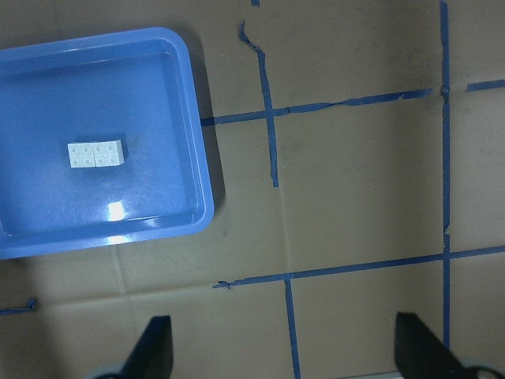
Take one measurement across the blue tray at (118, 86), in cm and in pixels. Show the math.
True size ≈ 26.2 cm
Opposite edges: (81, 39), (108, 244)
Size in the image = √((108 − 81)² + (244 − 39)²) = 207 px
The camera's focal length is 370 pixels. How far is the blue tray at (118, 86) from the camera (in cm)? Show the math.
Depth = focal length × true size / size in the image = 370 × 26.2 / 207 = 46.8 cm
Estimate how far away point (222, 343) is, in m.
0.573
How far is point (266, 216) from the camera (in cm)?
52.5
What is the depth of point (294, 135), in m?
0.498
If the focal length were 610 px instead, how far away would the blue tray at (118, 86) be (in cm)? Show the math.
Depth = focal length × true size / size in the image = 610 × 26.2 / 207 = 77.2 cm
